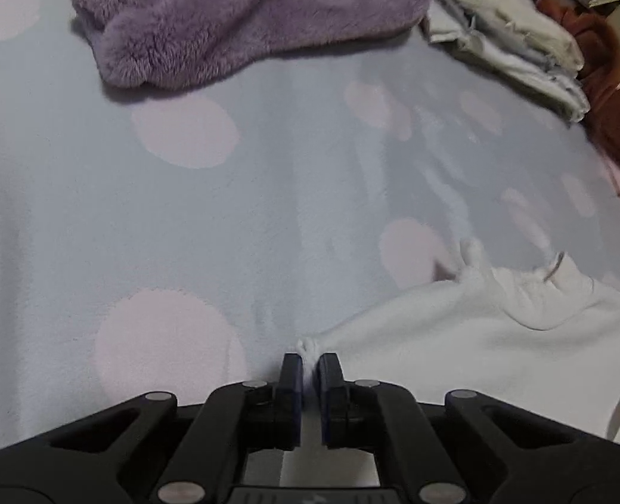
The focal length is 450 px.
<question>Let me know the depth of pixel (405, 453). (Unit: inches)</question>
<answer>2.8 in</answer>
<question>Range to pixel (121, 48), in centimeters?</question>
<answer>22.5 cm</answer>
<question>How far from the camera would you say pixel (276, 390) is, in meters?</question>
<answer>0.108 m</answer>
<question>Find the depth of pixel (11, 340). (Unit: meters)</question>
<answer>0.162 m</answer>
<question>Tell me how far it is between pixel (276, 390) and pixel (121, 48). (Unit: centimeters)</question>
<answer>21.9 cm</answer>
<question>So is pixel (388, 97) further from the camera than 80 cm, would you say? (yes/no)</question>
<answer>no</answer>
